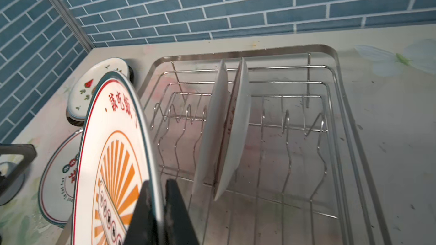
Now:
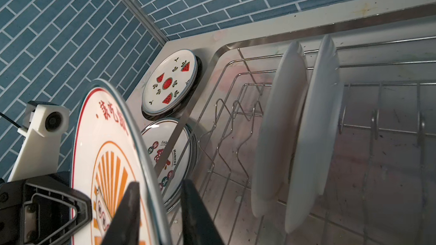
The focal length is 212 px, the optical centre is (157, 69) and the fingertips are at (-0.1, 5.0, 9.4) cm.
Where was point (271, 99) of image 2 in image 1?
[212, 103]
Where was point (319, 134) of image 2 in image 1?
[239, 130]
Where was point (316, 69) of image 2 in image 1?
[241, 82]
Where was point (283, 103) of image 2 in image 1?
[218, 107]
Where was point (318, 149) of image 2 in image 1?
[237, 141]
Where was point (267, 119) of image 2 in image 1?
[210, 119]
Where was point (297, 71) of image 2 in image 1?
[224, 84]
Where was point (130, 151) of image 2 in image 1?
[136, 142]
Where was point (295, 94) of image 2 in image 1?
[223, 101]
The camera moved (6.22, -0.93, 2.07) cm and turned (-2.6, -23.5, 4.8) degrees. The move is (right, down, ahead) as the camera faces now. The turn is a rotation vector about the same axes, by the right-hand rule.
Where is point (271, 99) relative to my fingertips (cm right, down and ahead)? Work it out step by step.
In image 1: (212, 103)
Lens distortion: small
With the camera's turn undone = (212, 103) rotated by (2.6, 23.5, -4.8) degrees = (325, 90)
Disparity in x = 325 - 271 = 54 px
Pixels from centre = 325 - 157 = 168 px
Depth = (focal length · move right - pixels from centre · move ahead) / disparity = (212 · 6.22 - 168 · 2.07) / 54 = (1318.64 - 347.76) / 54 = 970.88 / 54 = 18.0 cm
Right of the camera ≈ 9.7 cm
Down from the camera ≈ 2.3 cm
From the fingertips = (right, down, depth) - fingertips = (9.7, 2.3, 18.0) - (-0.1, 5.0, 9.4) = (9.8, -2.7, 8.6) cm
Would the fingertips close on that exact spot? no
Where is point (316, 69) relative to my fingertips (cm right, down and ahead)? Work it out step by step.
In image 1: (241, 82)
Lens distortion: small
With the camera's turn undone = (241, 82) rotated by (2.6, 23.5, -4.8) degrees = (370, 61)
Disparity in x = 370 - 316 = 54 px
Pixels from centre = 370 - 157 = 213 px
Depth = (focal length · move right - pixels from centre · move ahead) / disparity = (212 · 6.22 - 213 · 2.07) / 54 = (1318.64 - 440.91) / 54 = 877.73 / 54 = 16.3 cm
Right of the camera = (x - centre x) · depth / focal length = (316 - 157) · 16.3 / 212 = 12.2 cm
Down from the camera = (y - centre y) · depth / focal length = (69 - 69) · 16.3 / 212 = 0.0 cm
From the fingertips = (right, down, depth) - fingertips = (12.2, 0.0, 16.3) - (-0.1, 5.0, 9.4) = (12.3, -5.0, 6.9) cm
Would the fingertips close on that exact spot? no
